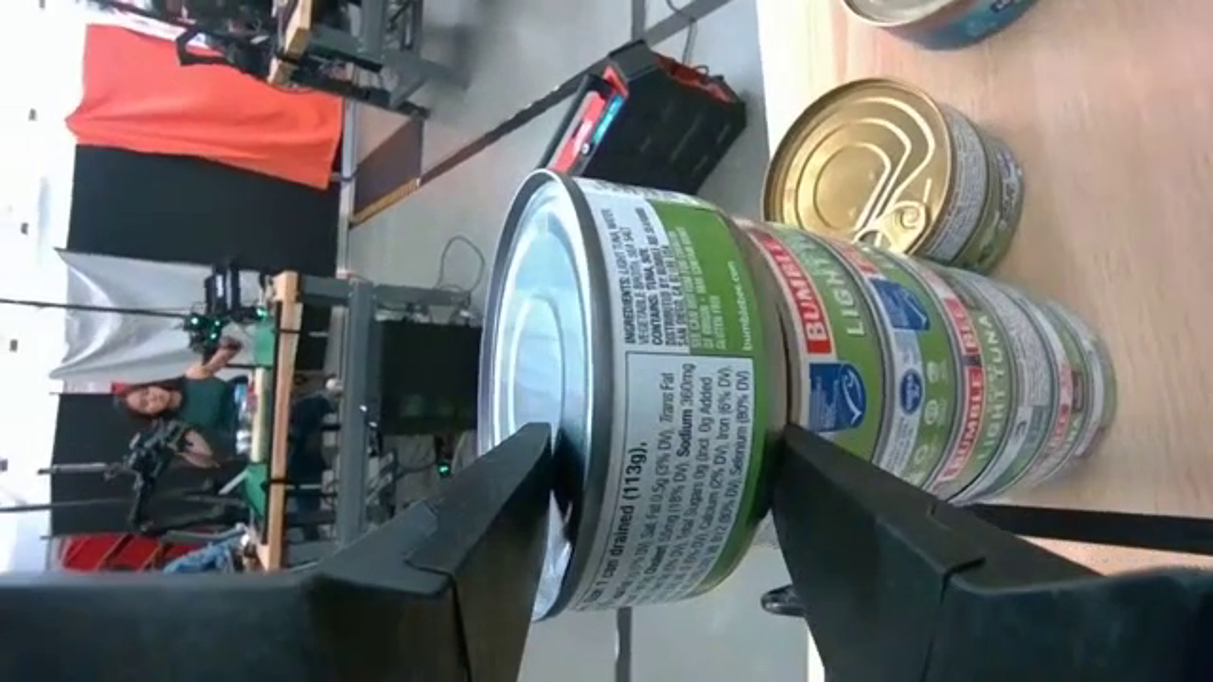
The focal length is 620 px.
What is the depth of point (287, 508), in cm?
269.1
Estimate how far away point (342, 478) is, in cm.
271.5
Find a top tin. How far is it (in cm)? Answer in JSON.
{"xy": [861, 173], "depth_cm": 24.2}
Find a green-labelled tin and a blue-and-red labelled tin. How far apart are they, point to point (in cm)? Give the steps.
Green-labelled tin: pixel (920, 358), depth ≈ 13.9 cm
Blue-and-red labelled tin: pixel (937, 31), depth ≈ 26.2 cm
Gap in the image plane ≈ 15.5 cm
Depth gap = 26.2 − 13.9 = 12.3 cm
Distance = √(gap in the image plane² + depth gap²) = √(15.5² + 12.3²) = 19.8 cm
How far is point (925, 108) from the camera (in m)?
0.22
